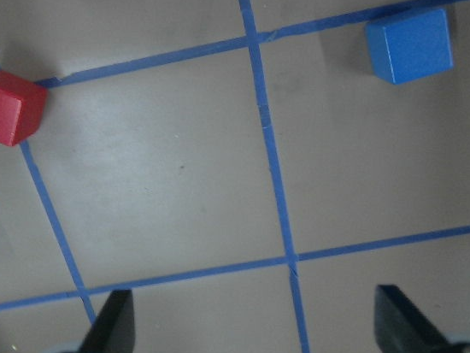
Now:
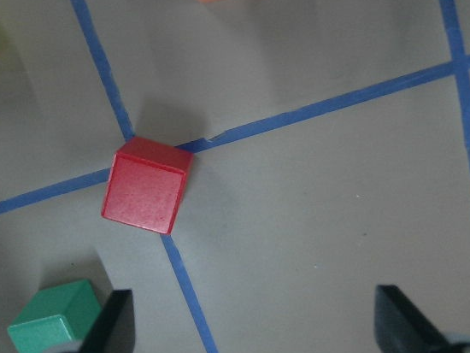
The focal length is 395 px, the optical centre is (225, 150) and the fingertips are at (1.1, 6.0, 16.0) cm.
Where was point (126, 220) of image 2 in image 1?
out of view
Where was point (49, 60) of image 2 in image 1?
out of view
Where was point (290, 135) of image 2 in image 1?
[123, 82]
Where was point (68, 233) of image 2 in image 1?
out of view
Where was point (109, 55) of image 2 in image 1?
out of view
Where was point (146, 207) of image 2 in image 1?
out of view
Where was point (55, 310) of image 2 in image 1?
out of view
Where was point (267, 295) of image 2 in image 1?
[108, 209]
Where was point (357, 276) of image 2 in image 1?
[177, 199]
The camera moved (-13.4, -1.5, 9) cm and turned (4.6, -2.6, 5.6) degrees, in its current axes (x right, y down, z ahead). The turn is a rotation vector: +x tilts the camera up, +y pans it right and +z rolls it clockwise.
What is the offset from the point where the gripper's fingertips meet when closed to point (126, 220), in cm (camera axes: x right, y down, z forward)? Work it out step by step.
Same point in image 1: out of view, so can't triangulate
Estimated depth ≈ 26.7 cm
Right of the camera = (x − centre x) × depth / focal length = (126 − 225) × 26.7 / 395 = -6.7 cm
Down from the camera = (y − centre y) × depth / focal length = (220 − 150) × 26.7 / 395 = 4.7 cm
From the fingertips = (right, down, depth) − fingertips = (-6.7, 4.7, 26.7) − (1.1, 6.0, 16.0) = (-7.8, -1.3, 10.7) cm
Between the fingers? no
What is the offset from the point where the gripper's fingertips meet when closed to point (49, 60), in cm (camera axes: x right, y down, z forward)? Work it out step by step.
Same point in image 1: out of view, so can't triangulate
Estimated depth ≈ 28.9 cm
Right of the camera = (x − centre x) × depth / focal length = (49 − 225) × 28.9 / 395 = -12.9 cm
Down from the camera = (y − centre y) × depth / focal length = (60 − 150) × 28.9 / 395 = -6.6 cm
From the fingertips = (right, down, depth) − fingertips = (-12.9, -6.6, 28.9) − (1.1, 6.0, 16.0) = (-14.0, -12.6, 12.9) cm
Between the fingers? no
